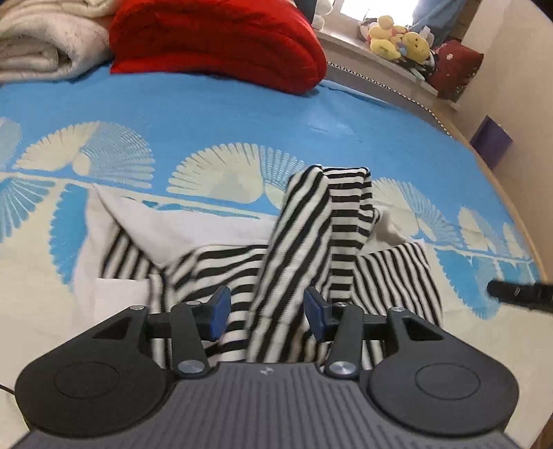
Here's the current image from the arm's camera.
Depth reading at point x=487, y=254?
Maybe 466 mm.

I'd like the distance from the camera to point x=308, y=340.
Somewhere near 204 mm.

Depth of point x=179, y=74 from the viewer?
Around 531 mm.

